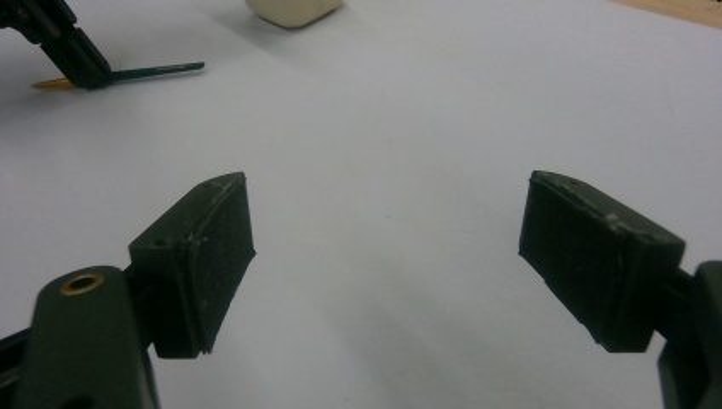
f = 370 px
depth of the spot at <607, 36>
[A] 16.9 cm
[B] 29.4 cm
[B]
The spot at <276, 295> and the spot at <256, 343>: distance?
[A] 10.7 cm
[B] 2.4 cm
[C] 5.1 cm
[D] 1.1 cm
[B]
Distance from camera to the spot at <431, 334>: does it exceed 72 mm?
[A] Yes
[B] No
[A]
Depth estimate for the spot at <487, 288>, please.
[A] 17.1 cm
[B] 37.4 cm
[A]
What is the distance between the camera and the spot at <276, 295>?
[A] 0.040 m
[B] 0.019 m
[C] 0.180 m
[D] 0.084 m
[C]
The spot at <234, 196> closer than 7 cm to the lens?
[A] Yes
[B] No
[B]
